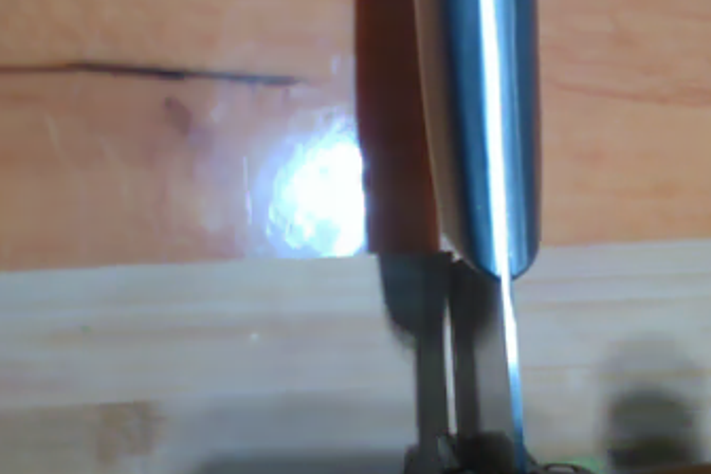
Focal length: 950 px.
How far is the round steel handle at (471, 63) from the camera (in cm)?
16.7
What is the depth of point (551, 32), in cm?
28.4
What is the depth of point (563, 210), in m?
0.280
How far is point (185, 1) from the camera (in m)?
0.281
